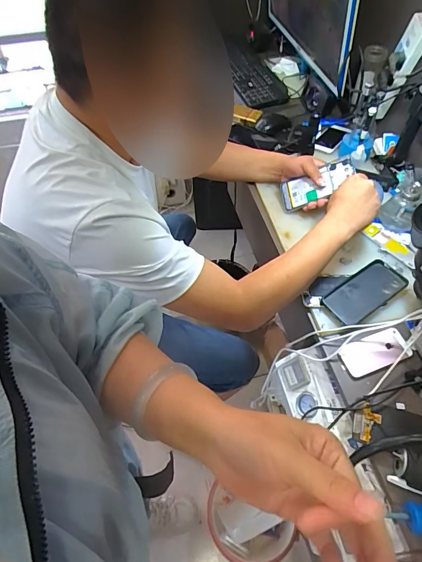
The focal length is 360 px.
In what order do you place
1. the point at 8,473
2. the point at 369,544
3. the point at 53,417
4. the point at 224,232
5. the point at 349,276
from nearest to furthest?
the point at 8,473, the point at 369,544, the point at 53,417, the point at 349,276, the point at 224,232

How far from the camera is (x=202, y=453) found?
0.258 metres

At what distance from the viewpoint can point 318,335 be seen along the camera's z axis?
660 mm

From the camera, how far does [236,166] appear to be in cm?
85.2

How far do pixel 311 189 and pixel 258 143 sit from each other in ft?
1.052

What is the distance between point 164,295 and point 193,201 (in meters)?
1.344

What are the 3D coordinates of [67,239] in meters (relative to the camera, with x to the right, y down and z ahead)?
(-0.213, -0.062, 0.534)

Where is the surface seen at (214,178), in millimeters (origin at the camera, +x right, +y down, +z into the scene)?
(10, -263, 914)

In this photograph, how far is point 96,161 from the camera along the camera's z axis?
21.50 inches

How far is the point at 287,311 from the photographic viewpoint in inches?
35.76

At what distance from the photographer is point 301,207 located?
0.798 m

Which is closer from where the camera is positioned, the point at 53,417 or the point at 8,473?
the point at 8,473

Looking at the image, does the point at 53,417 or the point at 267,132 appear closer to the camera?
the point at 53,417

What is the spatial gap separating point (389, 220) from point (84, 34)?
782mm

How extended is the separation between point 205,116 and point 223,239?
41.01 inches

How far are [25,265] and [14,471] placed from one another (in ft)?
0.469

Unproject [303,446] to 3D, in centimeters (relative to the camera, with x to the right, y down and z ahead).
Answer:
(5.7, 10.1, 21.9)

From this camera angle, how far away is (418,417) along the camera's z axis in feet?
1.900

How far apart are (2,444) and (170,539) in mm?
1206

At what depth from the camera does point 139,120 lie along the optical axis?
0.864m

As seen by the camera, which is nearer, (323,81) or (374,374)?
(374,374)

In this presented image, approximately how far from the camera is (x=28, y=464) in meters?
0.174

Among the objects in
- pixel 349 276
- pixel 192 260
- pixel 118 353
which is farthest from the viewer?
pixel 349 276
